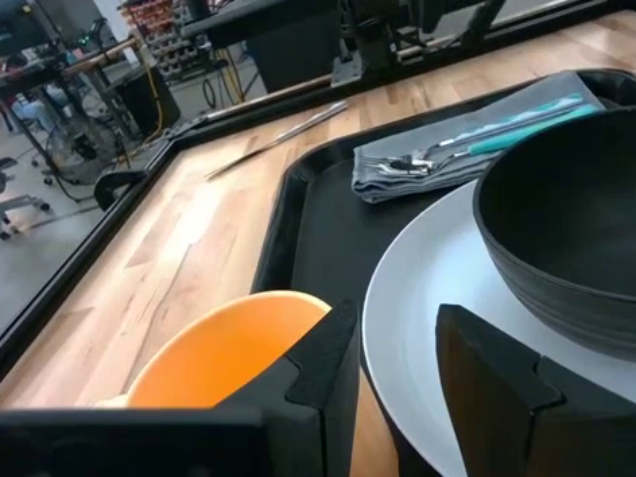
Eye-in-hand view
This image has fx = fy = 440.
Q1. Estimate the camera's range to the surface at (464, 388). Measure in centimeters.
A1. 8.2 cm

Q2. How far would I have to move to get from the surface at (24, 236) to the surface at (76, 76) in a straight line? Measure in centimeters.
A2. 130.1 cm

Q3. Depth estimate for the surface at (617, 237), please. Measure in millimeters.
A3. 240 mm

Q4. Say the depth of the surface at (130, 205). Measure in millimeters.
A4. 600 mm

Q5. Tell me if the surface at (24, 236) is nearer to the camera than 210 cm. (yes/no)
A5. no

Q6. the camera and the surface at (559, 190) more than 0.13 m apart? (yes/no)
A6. yes

